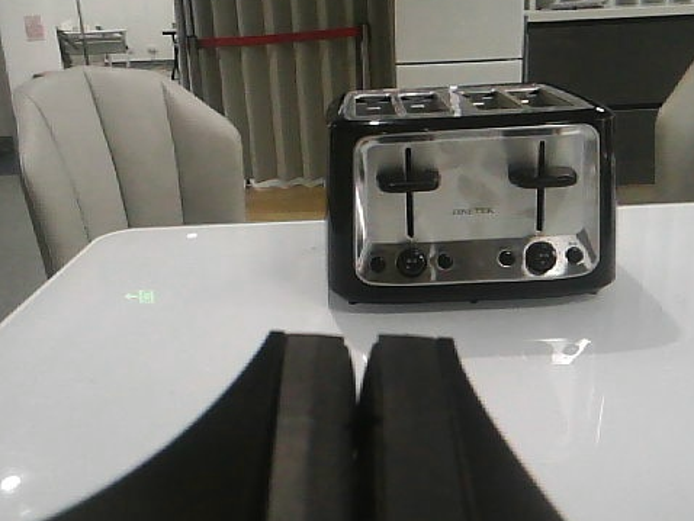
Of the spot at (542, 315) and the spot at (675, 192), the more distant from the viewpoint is the spot at (675, 192).
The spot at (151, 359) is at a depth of 595 mm.
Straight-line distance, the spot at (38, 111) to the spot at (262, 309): 1077 mm.
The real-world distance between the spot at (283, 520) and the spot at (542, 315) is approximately 581 mm.
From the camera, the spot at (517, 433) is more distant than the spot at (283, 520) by 388 mm.
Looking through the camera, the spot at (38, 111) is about 1516 mm away.
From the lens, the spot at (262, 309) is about 679 mm away.
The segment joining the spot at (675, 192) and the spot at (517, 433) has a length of 1391 mm.
